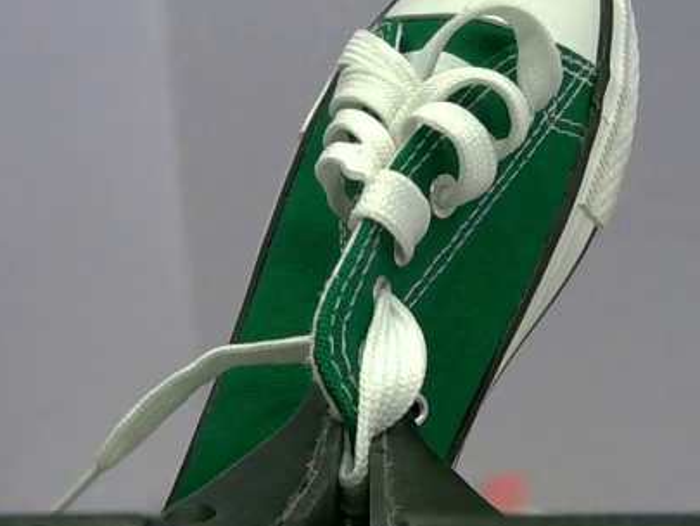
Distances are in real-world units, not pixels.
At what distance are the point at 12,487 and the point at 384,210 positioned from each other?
0.671 m

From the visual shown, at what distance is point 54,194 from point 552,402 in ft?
1.542

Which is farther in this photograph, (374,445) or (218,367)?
(218,367)

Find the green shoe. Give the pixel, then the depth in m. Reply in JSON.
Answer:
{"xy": [469, 218], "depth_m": 0.143}

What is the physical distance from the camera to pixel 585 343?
0.512m

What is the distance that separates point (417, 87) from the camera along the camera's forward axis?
0.501 ft

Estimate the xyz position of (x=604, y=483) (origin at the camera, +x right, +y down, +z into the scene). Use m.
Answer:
(0.208, 0.180, 0.537)

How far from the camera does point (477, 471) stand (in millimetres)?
604

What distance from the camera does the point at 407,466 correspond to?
0.093 meters

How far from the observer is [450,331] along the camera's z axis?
0.143 meters

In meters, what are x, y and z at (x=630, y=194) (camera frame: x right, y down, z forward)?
(0.189, -0.046, 0.456)

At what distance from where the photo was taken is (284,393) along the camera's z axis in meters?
0.157

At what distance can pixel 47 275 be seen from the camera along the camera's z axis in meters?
0.641

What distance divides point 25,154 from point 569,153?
0.556m

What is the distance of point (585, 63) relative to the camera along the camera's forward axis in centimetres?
15.2

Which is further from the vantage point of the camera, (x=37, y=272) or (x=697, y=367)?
(x=37, y=272)

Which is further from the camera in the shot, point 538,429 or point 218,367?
point 538,429

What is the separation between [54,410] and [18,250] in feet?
0.572
